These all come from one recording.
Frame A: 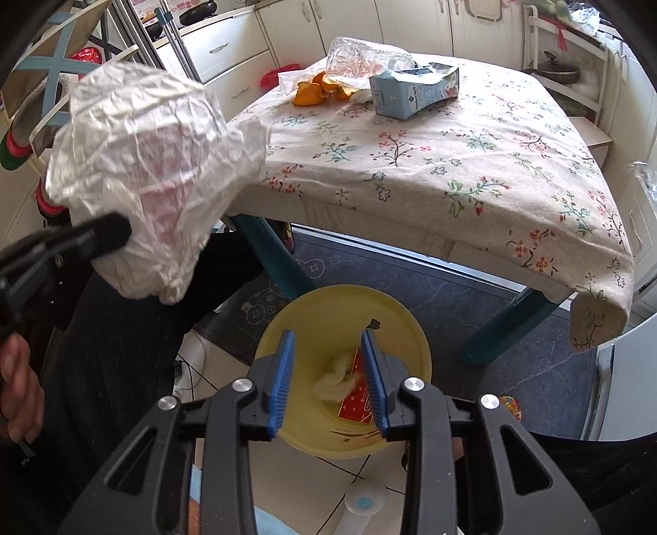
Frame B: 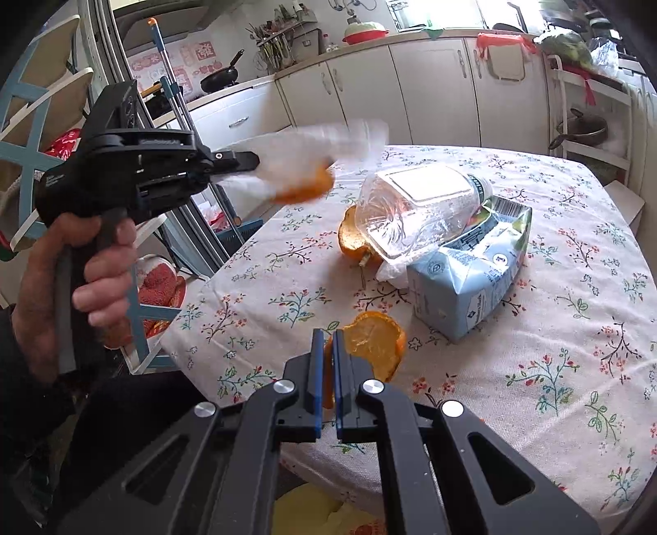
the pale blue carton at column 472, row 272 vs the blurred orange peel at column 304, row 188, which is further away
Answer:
The blurred orange peel, I'd say.
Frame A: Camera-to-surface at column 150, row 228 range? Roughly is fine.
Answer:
4 inches.
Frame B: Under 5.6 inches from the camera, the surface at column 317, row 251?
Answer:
No
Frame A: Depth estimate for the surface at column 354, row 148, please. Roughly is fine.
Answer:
Maybe 8 inches.
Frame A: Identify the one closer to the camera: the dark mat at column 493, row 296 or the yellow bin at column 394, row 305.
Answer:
The yellow bin.
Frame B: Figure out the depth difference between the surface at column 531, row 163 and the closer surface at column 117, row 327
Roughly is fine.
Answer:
Something like 6 inches.
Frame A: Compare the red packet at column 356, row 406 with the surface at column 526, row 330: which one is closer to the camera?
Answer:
The surface at column 526, row 330, it seems.
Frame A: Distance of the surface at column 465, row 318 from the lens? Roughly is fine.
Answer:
The surface at column 465, row 318 sits about 20 inches away.
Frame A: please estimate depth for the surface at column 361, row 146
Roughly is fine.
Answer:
It's 8 inches away.
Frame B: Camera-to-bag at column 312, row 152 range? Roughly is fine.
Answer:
Maybe 7 inches.
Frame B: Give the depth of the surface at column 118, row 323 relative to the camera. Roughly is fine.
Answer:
5 inches or so.
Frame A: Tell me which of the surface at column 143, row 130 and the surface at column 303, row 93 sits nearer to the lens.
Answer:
Should be the surface at column 143, row 130.
